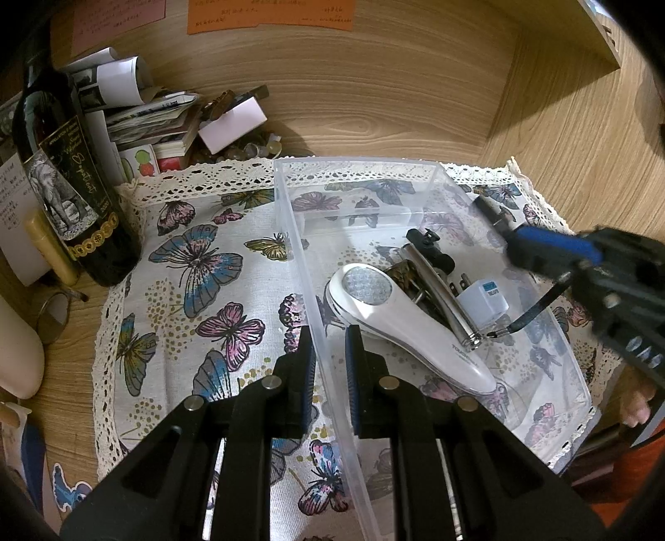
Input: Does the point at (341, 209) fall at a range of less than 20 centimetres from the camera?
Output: Nope
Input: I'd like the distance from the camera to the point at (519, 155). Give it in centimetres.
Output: The camera is 33.9 centimetres from the point at (519, 155).
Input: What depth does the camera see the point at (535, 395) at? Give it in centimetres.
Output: Depth: 15.4 centimetres.
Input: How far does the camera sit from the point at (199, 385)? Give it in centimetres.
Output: 14.2 centimetres, roughly.
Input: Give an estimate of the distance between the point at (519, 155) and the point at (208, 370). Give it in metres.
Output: My estimate is 0.541 metres.
